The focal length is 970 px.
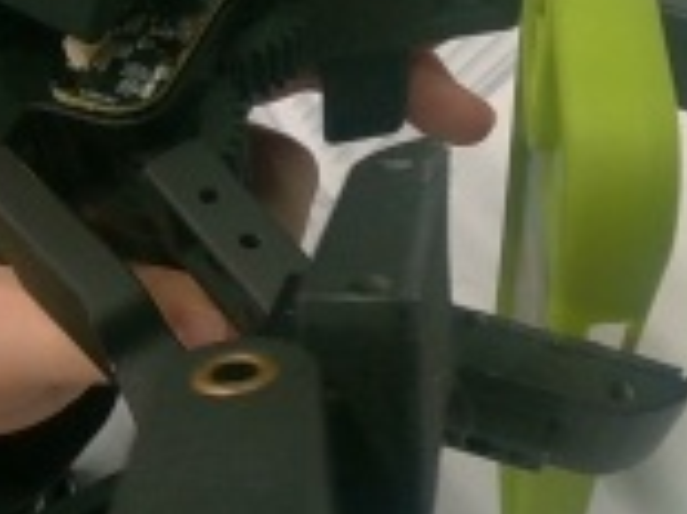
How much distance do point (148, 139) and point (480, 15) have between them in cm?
7.1

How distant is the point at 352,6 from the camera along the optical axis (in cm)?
17.9

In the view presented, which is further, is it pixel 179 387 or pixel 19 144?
pixel 19 144

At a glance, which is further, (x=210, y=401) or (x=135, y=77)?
(x=135, y=77)

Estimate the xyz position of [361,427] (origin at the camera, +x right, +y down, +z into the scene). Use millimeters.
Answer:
(2, 14, 78)

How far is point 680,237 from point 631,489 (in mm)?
77

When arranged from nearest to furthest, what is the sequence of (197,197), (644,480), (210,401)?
(210,401)
(197,197)
(644,480)

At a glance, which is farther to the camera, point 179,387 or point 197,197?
point 197,197

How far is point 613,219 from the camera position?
0.12m

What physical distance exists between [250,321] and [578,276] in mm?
48

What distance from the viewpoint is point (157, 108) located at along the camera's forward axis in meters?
0.16

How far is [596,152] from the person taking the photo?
0.376ft

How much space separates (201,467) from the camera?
0.07 meters

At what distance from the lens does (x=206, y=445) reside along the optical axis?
6.9 centimetres

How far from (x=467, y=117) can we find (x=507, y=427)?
0.11m

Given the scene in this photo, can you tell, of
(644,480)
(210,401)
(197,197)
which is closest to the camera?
(210,401)

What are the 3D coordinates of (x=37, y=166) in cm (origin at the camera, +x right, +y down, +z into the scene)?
(-4.7, -1.4, 16.2)

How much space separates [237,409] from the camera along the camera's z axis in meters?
0.07

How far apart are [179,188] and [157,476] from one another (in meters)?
0.09

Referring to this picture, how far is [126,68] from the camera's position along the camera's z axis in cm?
16.1

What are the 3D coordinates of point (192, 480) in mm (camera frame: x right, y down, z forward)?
(-9, 14, 65)

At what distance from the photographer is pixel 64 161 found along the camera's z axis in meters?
0.16
